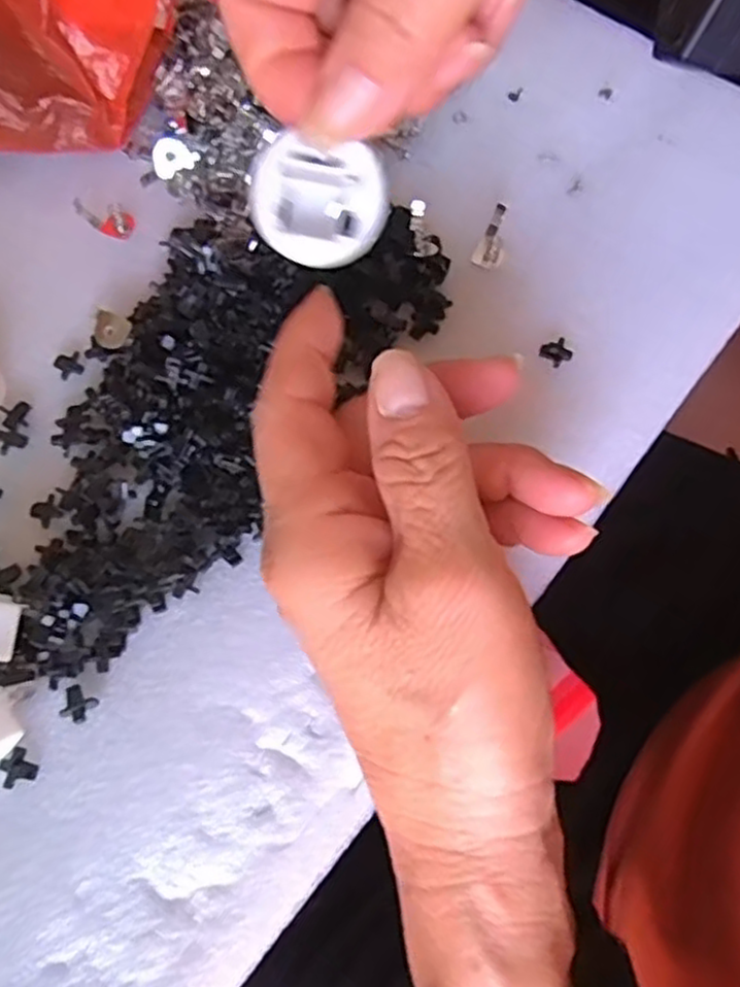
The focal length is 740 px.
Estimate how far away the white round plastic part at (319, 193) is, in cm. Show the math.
Endpoints: (247, 200), (388, 200)
Actual size ≈ 3.7 cm
Size in pixels = 388 - 247 = 141 px
Depth = focal length · actual size / size in pixels = 740 · 3.7 / 141 = 19.4 cm
